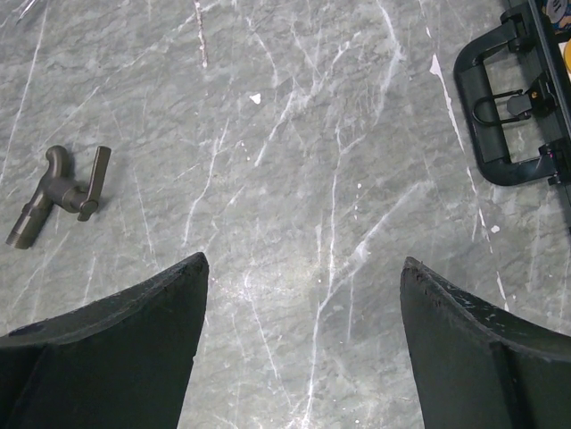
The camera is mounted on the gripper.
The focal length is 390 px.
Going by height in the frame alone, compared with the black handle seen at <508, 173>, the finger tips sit lower.
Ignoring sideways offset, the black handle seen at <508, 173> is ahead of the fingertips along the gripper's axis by 0.16 m.
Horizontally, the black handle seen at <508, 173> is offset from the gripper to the right.
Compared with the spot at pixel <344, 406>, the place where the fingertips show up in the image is higher.
